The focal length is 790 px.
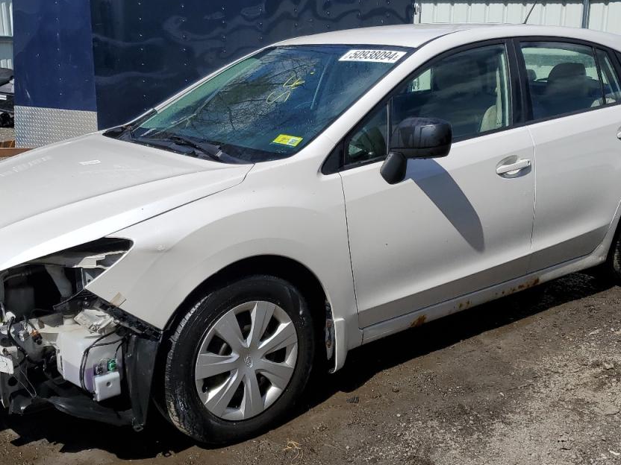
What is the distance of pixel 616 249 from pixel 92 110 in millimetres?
4675

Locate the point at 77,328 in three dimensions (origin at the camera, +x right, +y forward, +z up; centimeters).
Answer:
(-93, 318, -38)

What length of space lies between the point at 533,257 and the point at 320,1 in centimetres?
549

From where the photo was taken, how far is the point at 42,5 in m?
7.49

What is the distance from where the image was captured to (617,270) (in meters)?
5.32

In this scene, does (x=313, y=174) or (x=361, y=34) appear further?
(x=361, y=34)

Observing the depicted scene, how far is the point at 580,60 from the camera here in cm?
496

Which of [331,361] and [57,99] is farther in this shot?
[57,99]

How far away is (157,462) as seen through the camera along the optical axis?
11.4 ft

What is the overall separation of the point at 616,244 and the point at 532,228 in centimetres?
104

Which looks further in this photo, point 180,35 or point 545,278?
point 180,35

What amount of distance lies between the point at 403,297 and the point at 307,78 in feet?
4.23

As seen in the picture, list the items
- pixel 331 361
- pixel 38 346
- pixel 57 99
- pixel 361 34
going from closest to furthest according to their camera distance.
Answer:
pixel 38 346 < pixel 331 361 < pixel 361 34 < pixel 57 99

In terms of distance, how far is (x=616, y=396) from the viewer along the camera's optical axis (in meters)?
4.00

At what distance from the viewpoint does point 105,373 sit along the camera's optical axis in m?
3.12

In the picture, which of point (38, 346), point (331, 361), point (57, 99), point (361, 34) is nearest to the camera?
point (38, 346)

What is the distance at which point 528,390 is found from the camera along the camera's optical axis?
4.10 metres

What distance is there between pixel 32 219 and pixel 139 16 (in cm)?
468

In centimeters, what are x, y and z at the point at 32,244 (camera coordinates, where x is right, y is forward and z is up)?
(-109, 311, -5)

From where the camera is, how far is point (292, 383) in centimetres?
367

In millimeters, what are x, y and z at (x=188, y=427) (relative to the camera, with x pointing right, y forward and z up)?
(-516, 3369, -825)

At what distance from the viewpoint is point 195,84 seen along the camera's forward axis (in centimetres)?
489

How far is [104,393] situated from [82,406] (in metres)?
0.13
